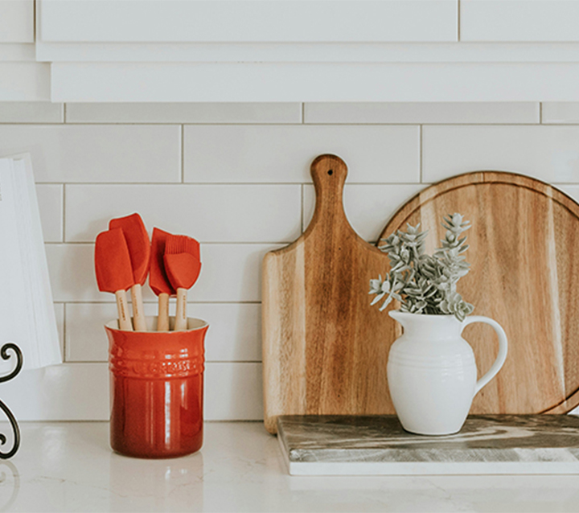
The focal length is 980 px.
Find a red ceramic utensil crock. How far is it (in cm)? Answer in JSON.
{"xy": [156, 389], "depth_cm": 126.0}
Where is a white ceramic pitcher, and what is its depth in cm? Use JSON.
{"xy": [436, 371], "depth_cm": 126.4}
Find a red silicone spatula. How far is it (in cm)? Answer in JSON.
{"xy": [137, 260], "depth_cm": 133.5}
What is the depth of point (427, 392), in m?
1.267
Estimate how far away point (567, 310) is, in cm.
142.4
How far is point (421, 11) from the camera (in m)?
1.156
